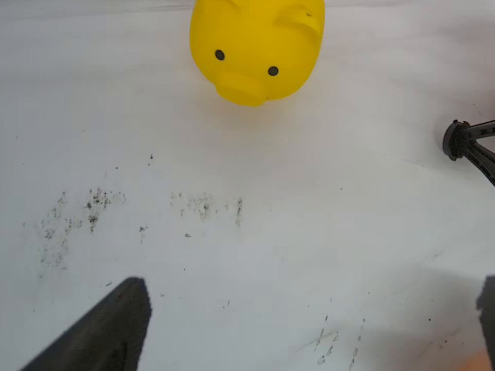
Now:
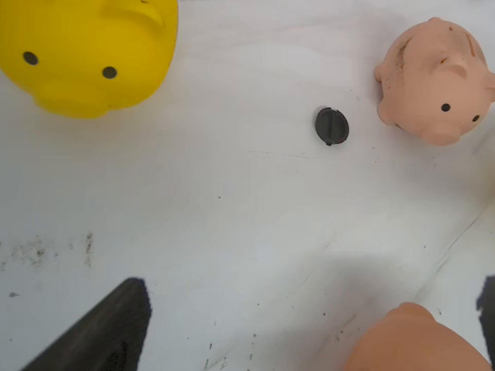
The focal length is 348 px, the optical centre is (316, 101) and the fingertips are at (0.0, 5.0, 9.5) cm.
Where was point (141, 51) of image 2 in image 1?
[300, 55]
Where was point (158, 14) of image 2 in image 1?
[317, 25]
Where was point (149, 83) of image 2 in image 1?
[298, 81]
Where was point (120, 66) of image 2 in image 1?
[282, 66]
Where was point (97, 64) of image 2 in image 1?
[265, 63]
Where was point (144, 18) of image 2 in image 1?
[307, 28]
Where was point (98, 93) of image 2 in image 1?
[261, 86]
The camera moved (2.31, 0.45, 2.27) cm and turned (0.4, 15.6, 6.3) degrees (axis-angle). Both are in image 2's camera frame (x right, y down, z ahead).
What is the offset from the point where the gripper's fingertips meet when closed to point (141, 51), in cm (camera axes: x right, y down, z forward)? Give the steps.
Same point in image 1: (300, 55)
Lens distortion: small
With the camera's turn undone = (300, 55) rotated by (-0.4, -15.6, -6.3) degrees = (196, 63)
Disparity in x = 196 - 141 = 55 px
Pixels from centre = 196 - 316 = -120 px
Depth = (focal length * move right - pixels from centre * move ahead) / disparity = (348 * 2.31 - (-120) * 2.27) / 55 = (803.88 - (-272.4)) / 55 = 1076.28 / 55 = 19.6 cm
Right of the camera = (x - centre x) * depth / focal length = (141 - 316) * 19.6 / 348 = -9.9 cm
Down from the camera = (y - centre y) * depth / focal length = (51 - 101) * 19.6 / 348 = -2.8 cm
Offset = (right, down, depth) - fingertips = (-9.9, -2.8, 19.6) - (0.0, 5.0, 9.5) = (-9.9, -7.8, 10.1) cm
If I closed now, would that point be between the fingertips? no
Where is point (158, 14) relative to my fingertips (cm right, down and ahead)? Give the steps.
Same point in image 1: (317, 25)
Lens distortion: small
With the camera's turn undone = (317, 25) rotated by (-0.4, -15.6, -6.3) degrees = (211, 30)
Disparity in x = 211 - 158 = 53 px
Pixels from centre = 211 - 316 = -105 px
Depth = (focal length * move right - pixels from centre * move ahead) / disparity = (348 * 2.31 - (-105) * 2.27) / 53 = (803.88 - (-238.35)) / 53 = 1042.23 / 53 = 19.7 cm
Right of the camera ≈ -8.9 cm
Down from the camera ≈ -4.6 cm
Offset = (right, down, depth) - fingertips = (-8.9, -4.6, 19.7) - (0.0, 5.0, 9.5) = (-8.9, -9.6, 10.2) cm
If I closed now, would that point be between the fingertips? no
